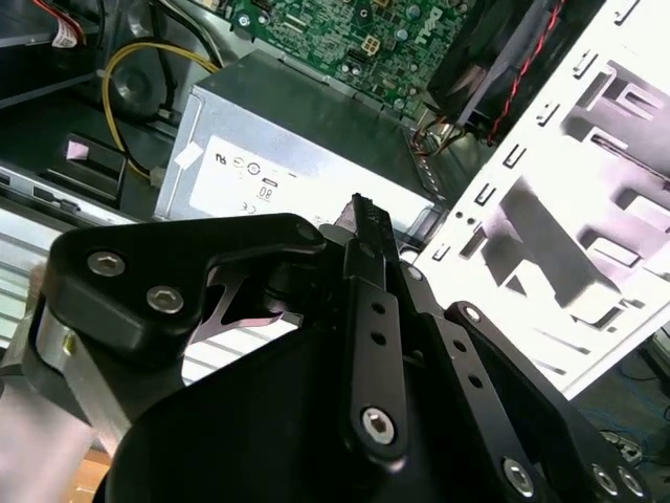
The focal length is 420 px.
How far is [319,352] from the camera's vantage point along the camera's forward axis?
3.31 inches

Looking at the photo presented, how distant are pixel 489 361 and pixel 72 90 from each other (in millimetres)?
370

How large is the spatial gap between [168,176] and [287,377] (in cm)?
17.3

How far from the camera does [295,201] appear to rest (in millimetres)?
221

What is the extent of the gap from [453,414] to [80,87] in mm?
375

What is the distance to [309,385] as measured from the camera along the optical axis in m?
0.075

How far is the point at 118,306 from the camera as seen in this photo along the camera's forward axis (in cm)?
6.9

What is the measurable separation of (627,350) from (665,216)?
0.625ft

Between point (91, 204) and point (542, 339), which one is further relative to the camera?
point (542, 339)

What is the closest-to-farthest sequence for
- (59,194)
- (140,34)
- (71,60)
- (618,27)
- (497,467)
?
(497,467) → (618,27) → (59,194) → (71,60) → (140,34)

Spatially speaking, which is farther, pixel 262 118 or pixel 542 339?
pixel 542 339

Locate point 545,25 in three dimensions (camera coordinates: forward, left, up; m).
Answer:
(0.170, -0.088, 0.093)

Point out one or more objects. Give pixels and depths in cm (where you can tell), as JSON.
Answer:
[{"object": "power supply", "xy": [305, 157], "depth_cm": 20.8}, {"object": "yellow cable", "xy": [106, 88]}]

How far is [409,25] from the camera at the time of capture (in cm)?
29.8

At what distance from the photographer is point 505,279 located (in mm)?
379

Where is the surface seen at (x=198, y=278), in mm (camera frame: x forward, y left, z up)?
(82, 27, -6)

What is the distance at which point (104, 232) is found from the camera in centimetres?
8.2

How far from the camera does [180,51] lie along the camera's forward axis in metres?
0.291
